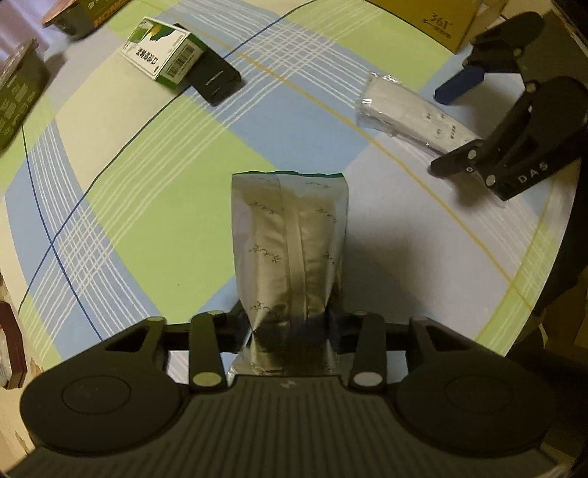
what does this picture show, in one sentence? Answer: two black robot grippers working with silvery packets over a colorful striped surface.
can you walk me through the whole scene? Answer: a black gripper at the bottom is holding a shiny silver pouch over a surface with green, blue and white stripes. another black gripper reaches in from the right, next to a silvery wrapped packet. near the top there's a small green and white box by a black object, and part of a brown box shows in the top right corner.
At what distance from the camera does the surface at (x=414, y=29) appear? [millimeters] Answer: It's roughly 225 mm from the lens.
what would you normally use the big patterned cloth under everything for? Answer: covering a table
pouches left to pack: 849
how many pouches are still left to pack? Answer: 849 pouches
Identify the one closer to the camera: the silver foil pouch at (x=290, y=243) or the surface at (x=156, y=27). Answer: the silver foil pouch at (x=290, y=243)
Estimate the true distance between the silver foil pouch at (x=290, y=243) and the point at (x=408, y=114). [millimeters] Answer: Best guess: 170 mm.
Need depth of the point at (x=408, y=114) from the camera. [millimeters] Answer: I'd say 194 mm.
